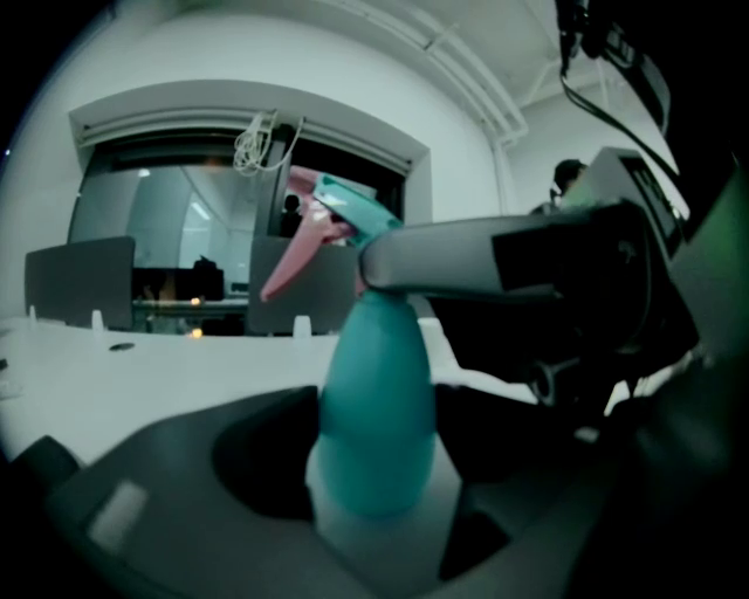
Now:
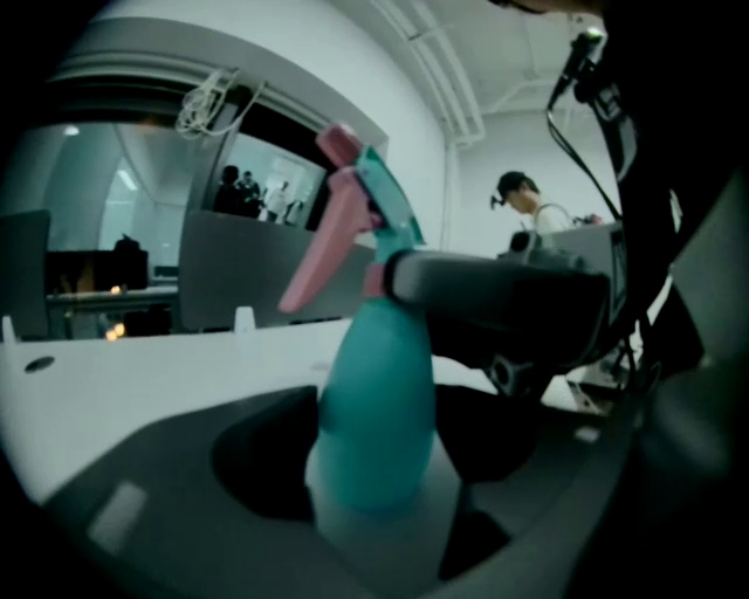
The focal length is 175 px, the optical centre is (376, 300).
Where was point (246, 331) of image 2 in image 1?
[303, 337]
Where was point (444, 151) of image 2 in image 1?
[490, 153]
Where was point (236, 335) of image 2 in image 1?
[294, 339]
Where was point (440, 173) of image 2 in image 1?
[491, 176]
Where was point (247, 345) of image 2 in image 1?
[303, 349]
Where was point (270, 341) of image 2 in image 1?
[324, 346]
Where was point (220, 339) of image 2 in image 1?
[280, 342]
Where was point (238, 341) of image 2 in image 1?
[295, 344]
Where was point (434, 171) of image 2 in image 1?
[484, 175]
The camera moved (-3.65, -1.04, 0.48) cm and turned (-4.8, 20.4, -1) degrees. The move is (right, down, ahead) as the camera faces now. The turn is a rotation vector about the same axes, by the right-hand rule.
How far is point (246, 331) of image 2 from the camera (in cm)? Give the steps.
In image 1: (303, 337)
Lens distortion: too large to triangulate
Depth by eye ≈ 33.3 cm
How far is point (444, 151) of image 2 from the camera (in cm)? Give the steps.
In image 1: (490, 153)
Lens distortion: too large to triangulate
Depth by eye ≈ 160.3 cm
